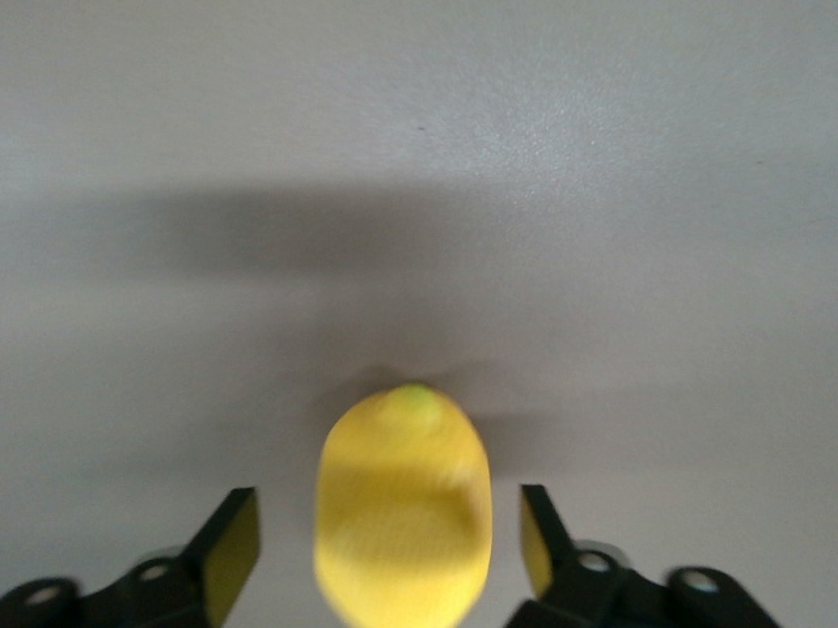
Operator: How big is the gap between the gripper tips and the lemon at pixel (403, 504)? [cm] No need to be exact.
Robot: ~1 cm
